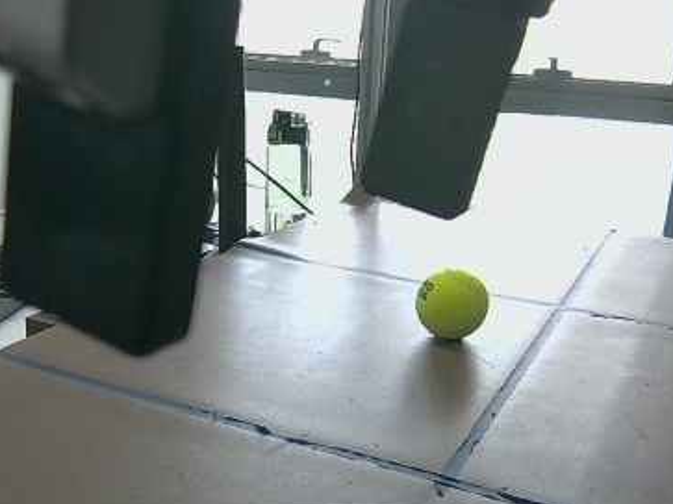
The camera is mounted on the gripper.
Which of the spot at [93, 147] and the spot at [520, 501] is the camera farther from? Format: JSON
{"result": "spot at [520, 501]"}

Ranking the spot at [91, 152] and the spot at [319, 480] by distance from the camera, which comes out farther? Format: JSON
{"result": "spot at [319, 480]"}

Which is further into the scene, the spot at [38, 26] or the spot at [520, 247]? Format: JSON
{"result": "spot at [520, 247]"}

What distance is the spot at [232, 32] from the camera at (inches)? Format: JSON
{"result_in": 5}

